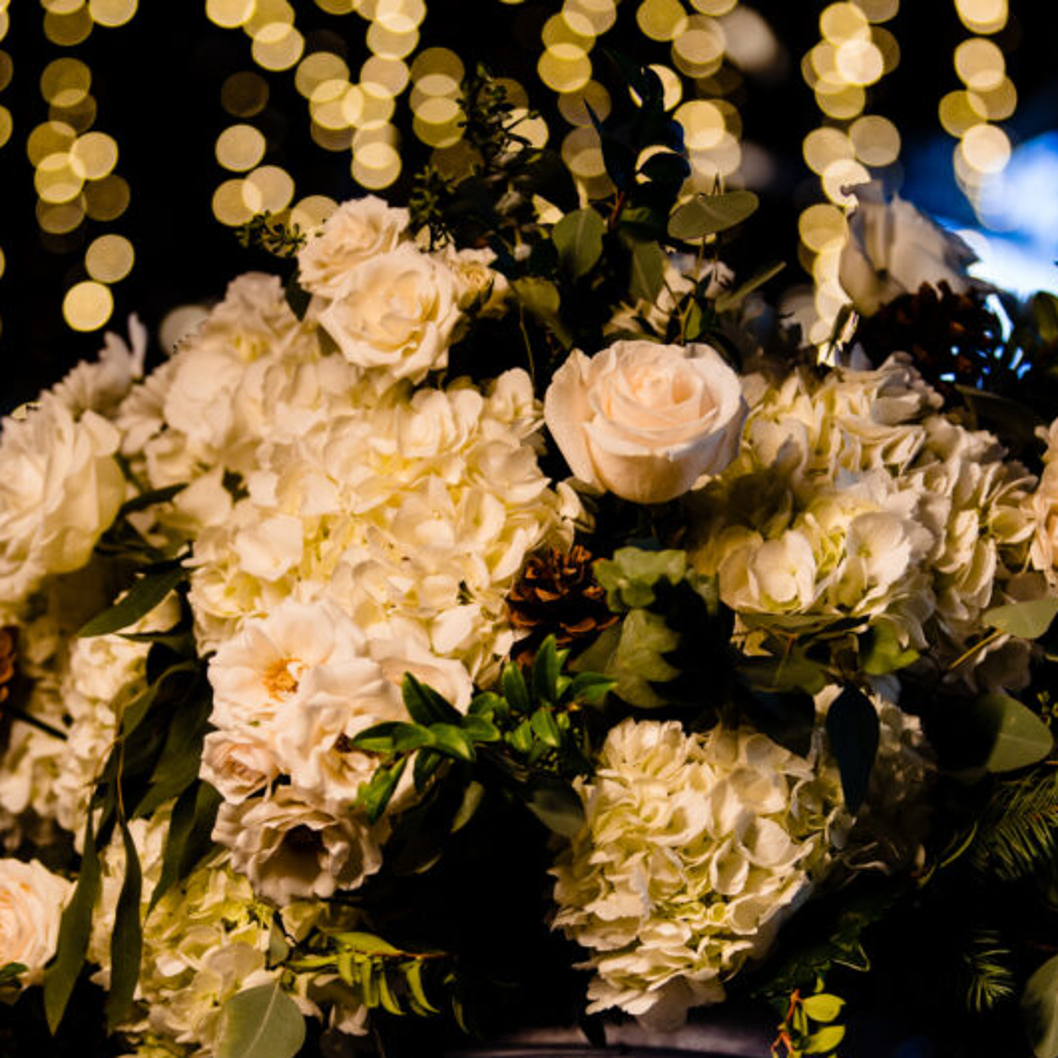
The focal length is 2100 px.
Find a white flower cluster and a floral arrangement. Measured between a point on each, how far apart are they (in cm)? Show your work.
White flower cluster: pixel (863, 511), depth ≈ 72.8 cm
Floral arrangement: pixel (584, 704), depth ≈ 70.4 cm
Difference in the image plane ≈ 11.9 cm
Depth difference = 72.8 - 70.4 = 2.4 cm
Distance = √(difference in the image plane² + depth difference²) = √(11.9² + 2.4²) = 12.1 cm
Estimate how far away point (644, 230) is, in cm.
77.8
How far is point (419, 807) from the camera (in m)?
0.70
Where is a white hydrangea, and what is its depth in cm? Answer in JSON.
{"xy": [389, 523], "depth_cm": 74.1}
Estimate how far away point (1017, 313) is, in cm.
86.5
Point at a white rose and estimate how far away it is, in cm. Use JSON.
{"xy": [40, 503], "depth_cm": 83.1}
